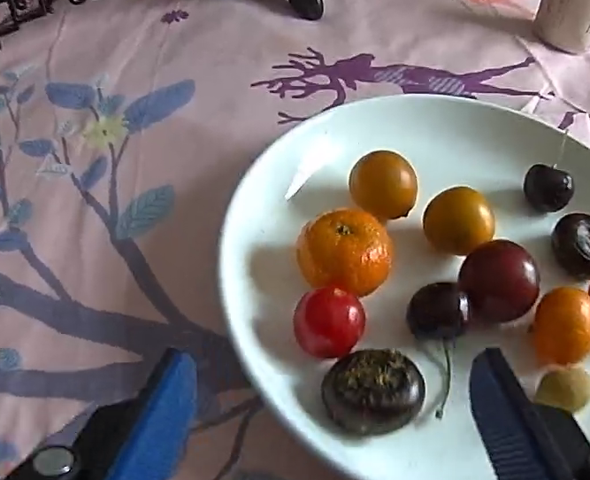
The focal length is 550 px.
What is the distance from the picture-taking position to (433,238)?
270mm

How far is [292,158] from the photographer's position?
0.964 ft

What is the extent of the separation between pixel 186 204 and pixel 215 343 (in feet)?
0.301

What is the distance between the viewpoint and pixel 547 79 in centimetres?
40.9

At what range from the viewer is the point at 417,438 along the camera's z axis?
0.217 meters

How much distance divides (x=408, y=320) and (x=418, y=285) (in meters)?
0.034

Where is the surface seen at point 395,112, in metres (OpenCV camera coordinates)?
(0.062, -0.078, 0.324)

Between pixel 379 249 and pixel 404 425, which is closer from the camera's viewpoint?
pixel 404 425

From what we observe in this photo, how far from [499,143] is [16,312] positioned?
303 millimetres

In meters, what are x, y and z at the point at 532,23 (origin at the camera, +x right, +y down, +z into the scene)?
(0.242, -0.221, 0.487)

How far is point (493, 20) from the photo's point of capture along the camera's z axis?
478mm

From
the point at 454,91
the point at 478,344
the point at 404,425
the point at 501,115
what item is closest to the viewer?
the point at 404,425

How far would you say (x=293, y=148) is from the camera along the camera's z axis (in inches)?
11.63

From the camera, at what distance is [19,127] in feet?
1.154

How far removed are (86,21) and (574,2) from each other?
0.450 metres

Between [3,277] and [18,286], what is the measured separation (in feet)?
0.041

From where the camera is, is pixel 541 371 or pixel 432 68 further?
pixel 432 68

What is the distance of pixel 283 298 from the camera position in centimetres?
25.8

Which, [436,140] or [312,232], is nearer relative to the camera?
[312,232]

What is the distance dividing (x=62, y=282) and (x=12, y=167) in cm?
10.9

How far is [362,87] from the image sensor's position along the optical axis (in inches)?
15.10

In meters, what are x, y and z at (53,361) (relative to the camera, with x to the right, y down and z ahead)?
(-0.118, 0.060, 0.242)

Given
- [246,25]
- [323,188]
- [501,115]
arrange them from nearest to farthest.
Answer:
1. [323,188]
2. [501,115]
3. [246,25]
